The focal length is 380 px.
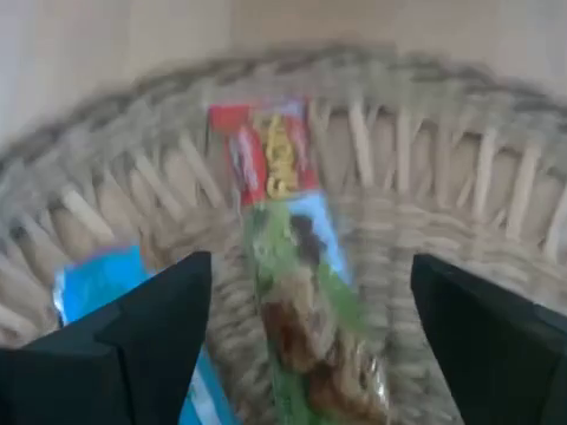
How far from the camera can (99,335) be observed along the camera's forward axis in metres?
0.061

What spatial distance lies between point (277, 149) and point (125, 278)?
0.065 meters

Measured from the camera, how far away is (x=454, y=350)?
0.087 meters

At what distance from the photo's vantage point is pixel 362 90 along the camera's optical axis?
148mm

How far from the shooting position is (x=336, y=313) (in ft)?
0.371

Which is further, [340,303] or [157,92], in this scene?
[157,92]

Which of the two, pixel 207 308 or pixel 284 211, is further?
pixel 284 211

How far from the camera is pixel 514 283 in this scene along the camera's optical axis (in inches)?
4.86

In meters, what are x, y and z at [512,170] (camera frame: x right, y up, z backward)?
(0.084, 0.015, -0.140)

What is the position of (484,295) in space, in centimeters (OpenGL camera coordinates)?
(4.2, -1.7, -7.8)

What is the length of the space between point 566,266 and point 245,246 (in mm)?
107

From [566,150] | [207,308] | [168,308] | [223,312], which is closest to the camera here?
[168,308]

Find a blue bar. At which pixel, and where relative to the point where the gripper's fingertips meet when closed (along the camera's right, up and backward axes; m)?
(98, 289), offset (-0.063, -0.005, 0.000)

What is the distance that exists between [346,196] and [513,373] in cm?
7.5

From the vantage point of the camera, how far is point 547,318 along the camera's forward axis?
69mm

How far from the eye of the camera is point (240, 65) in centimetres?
15.2

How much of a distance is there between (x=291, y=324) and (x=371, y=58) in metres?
0.111

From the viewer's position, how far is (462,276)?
0.089 meters

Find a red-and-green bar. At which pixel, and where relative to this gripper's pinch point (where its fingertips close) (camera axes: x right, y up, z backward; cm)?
(287,224), offset (-0.8, 1.4, -1.4)
